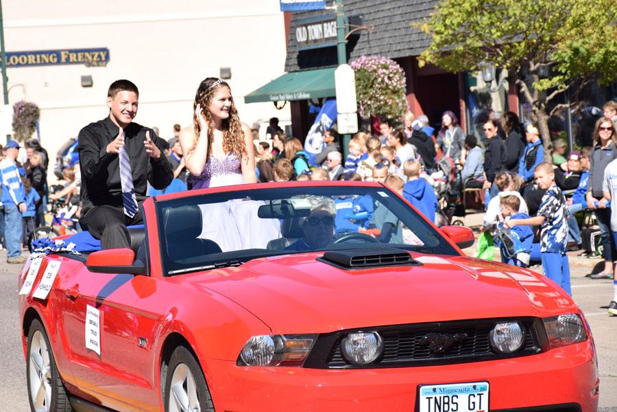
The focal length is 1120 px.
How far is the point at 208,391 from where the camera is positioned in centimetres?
489

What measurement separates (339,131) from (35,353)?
37.1ft

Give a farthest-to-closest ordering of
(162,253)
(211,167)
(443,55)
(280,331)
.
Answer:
1. (443,55)
2. (211,167)
3. (162,253)
4. (280,331)

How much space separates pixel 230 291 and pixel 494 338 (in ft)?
3.98

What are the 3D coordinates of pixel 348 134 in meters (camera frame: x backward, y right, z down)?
(-19.00, 0.68, -1.21)

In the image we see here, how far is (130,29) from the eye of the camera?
4256 cm

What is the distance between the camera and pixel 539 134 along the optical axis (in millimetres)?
18984

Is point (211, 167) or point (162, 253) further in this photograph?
point (211, 167)

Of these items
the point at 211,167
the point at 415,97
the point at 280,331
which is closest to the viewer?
the point at 280,331

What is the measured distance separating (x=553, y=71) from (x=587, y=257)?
25.8ft

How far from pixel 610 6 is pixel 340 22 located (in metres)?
4.34

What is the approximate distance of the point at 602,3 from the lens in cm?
1705

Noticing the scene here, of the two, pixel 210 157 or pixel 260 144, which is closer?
pixel 210 157

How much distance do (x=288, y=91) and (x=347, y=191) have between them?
76.1 feet

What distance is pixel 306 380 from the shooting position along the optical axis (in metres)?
4.64

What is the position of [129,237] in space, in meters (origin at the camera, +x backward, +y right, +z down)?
(-7.30, -1.16, 0.21)

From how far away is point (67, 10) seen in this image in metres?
42.2

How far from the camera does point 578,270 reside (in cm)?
1435

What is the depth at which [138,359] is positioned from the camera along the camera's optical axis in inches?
221

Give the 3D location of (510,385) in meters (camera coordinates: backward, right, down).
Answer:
(-4.76, 0.85, 0.76)

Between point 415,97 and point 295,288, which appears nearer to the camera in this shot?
point 295,288

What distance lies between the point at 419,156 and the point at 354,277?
14026 millimetres

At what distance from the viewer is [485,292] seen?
5.06 meters
